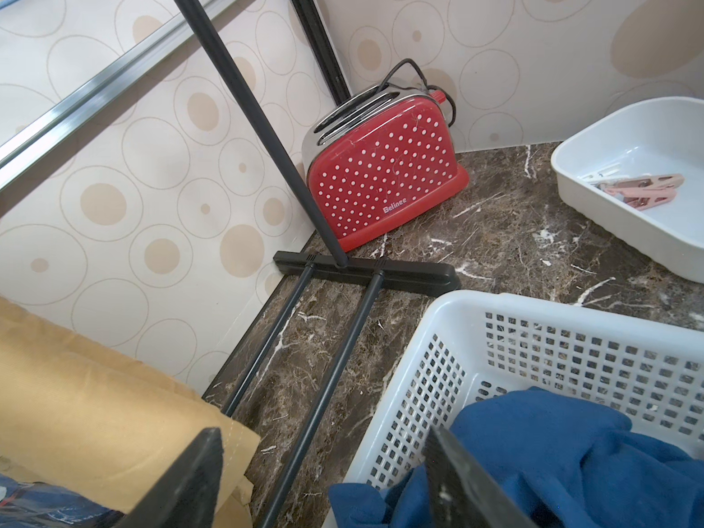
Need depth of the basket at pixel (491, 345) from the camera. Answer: 330 mm.
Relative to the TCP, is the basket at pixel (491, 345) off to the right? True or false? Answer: True.
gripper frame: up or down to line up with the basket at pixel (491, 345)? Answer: Down.
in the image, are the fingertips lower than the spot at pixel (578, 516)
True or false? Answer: False.
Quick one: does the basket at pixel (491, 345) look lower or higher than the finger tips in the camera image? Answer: Higher.
